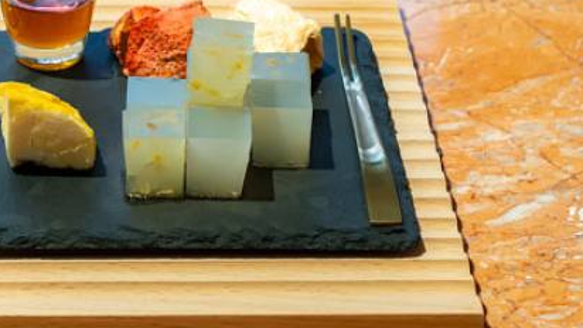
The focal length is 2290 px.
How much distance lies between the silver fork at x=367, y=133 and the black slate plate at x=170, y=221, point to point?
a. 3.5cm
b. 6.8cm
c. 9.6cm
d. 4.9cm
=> c
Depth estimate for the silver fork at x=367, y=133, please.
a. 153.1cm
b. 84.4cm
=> b
